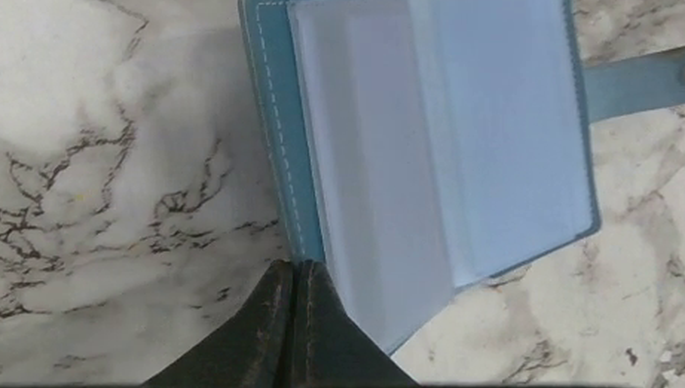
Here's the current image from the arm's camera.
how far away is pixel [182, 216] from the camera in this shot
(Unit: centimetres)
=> 17.1
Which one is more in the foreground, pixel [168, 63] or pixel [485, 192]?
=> pixel [168, 63]
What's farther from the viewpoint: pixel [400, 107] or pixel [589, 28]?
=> pixel [589, 28]
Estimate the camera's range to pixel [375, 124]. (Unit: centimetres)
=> 16.9
